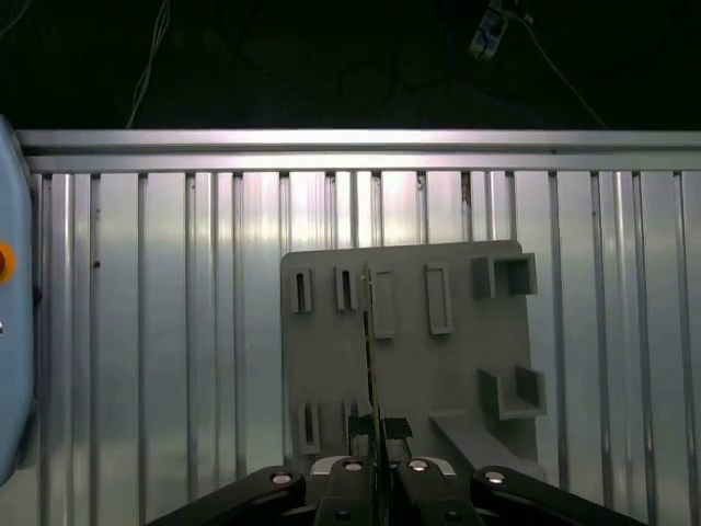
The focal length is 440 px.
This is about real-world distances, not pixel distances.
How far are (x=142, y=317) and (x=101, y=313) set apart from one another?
0.113 feet

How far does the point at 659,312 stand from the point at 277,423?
1.152ft

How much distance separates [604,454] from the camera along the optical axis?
0.378m

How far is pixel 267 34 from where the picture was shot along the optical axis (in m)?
1.202

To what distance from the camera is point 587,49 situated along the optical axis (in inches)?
49.31

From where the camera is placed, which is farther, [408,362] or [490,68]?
[490,68]

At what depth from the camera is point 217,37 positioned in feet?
3.923

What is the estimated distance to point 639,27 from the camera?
49.91 inches

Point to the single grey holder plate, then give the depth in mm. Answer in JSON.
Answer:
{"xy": [329, 362], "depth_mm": 360}

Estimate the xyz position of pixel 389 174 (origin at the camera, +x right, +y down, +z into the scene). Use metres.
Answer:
(0.036, -0.082, 0.379)

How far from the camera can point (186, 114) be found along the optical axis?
1.176m

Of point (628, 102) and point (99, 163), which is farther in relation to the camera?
point (628, 102)

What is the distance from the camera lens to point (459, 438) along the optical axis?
0.315 meters

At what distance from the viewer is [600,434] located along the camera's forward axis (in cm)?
37.7

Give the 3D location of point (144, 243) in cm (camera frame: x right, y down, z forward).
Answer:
(-17.3, -2.2, 36.5)

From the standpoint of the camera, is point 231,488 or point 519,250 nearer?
point 231,488

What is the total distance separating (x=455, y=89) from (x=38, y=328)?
117.1 cm

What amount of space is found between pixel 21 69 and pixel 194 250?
1.216m
